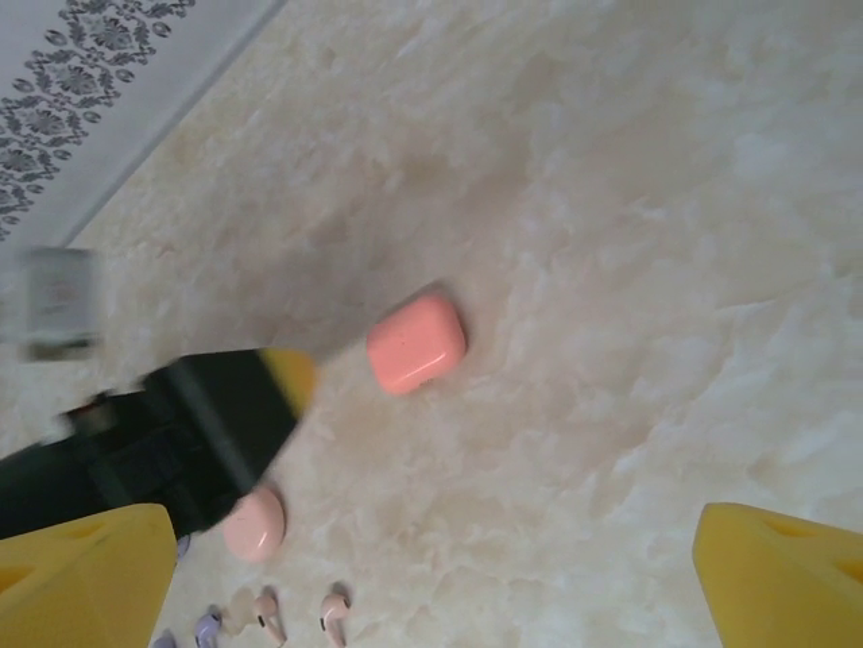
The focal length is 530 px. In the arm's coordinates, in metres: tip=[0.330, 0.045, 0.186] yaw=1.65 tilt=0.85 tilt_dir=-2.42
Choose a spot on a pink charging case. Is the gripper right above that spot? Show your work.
Pink charging case: pixel (414, 344)
Where the gripper would land: (651, 470)
Error right in the image ≈ -0.113 m
Error up in the image ≈ 0.065 m
Image right, in the arm's axes = (cos(yaw), sin(yaw)) = (cos(1.65), sin(1.65)) = (-0.079, 0.997)
Image up, in the arm's axes = (-sin(yaw), cos(yaw)) = (-0.997, -0.079)
Move = error right * image right + error up * image up = -0.113 * (-0.079, 0.997) + 0.065 * (-0.997, -0.079) = (-0.056, -0.118) m
New position = tip + move = (0.330, 0.045) + (-0.056, -0.118) = (0.274, -0.073) m
Distance to move = sqrt((-0.056)^2 + (-0.118)^2) = 0.131 m
Lined up (within 0.02 m)? 0.131 >= 0.02, so no
